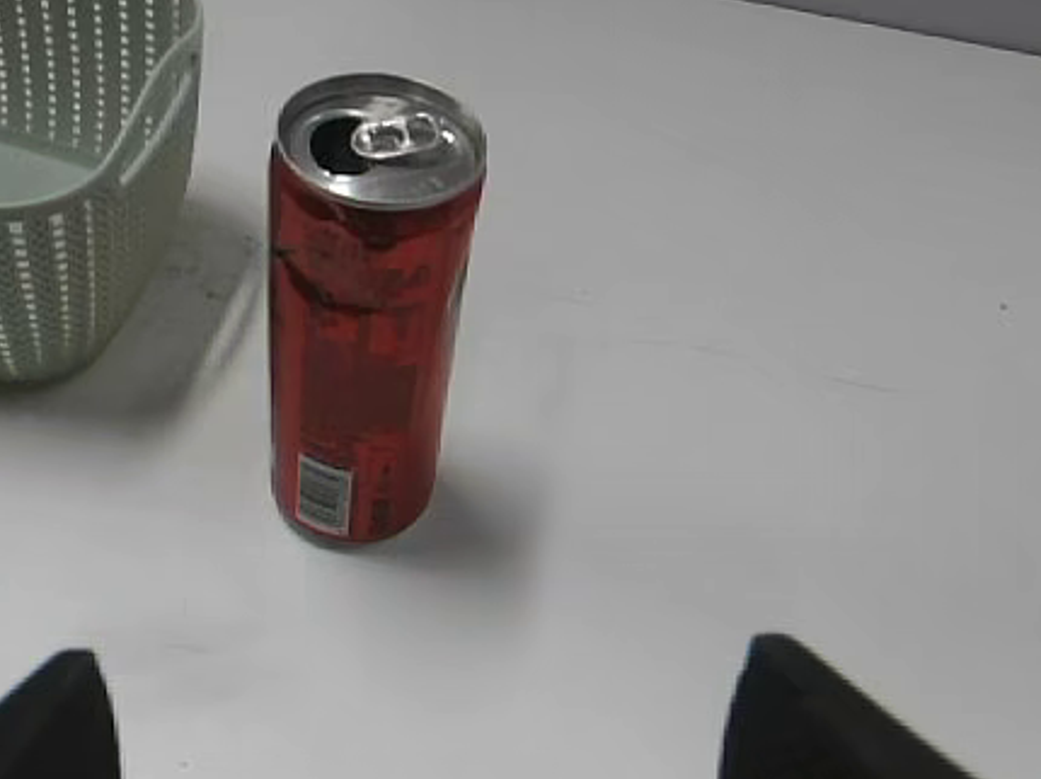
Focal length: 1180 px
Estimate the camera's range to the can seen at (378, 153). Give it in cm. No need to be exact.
Somewhere near 30 cm.
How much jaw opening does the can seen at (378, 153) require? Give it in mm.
About 52 mm.
